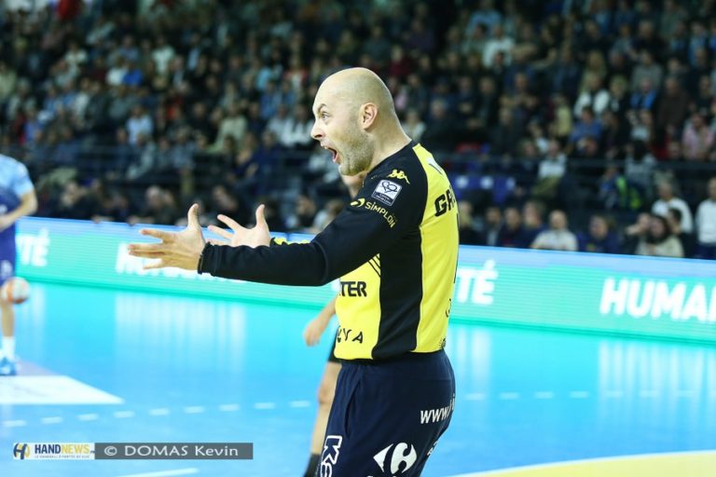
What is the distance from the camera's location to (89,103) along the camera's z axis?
22031 millimetres

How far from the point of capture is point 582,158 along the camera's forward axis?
15.2m

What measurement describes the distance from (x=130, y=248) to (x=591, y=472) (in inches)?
170

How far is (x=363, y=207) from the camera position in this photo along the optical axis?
3.16 metres

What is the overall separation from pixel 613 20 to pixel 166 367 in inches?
394

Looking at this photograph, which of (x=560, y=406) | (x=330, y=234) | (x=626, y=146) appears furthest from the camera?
(x=626, y=146)

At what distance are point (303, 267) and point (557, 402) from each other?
20.3 feet

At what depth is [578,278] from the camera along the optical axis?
12.8 meters

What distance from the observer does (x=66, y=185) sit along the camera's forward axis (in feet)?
65.4

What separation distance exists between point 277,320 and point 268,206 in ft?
9.75

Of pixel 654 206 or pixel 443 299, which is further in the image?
pixel 654 206

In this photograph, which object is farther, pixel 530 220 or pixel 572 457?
pixel 530 220

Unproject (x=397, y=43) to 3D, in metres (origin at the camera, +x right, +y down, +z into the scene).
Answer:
(0.71, -3.52, 18.83)

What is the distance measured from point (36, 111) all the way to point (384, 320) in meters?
21.3

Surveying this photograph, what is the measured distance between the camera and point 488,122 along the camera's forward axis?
16656 millimetres

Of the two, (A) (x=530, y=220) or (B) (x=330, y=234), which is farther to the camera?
(A) (x=530, y=220)

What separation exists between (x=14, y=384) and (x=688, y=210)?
29.2ft

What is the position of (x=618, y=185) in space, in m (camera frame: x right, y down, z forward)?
(3.63, -0.73, 14.55)

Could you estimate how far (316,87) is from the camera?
18.3 meters

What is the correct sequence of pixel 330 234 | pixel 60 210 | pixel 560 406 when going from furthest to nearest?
pixel 60 210 > pixel 560 406 > pixel 330 234

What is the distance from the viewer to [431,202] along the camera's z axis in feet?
10.9

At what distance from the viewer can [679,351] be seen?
11523 mm

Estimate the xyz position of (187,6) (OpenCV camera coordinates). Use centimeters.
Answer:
(-379, -518, 2323)
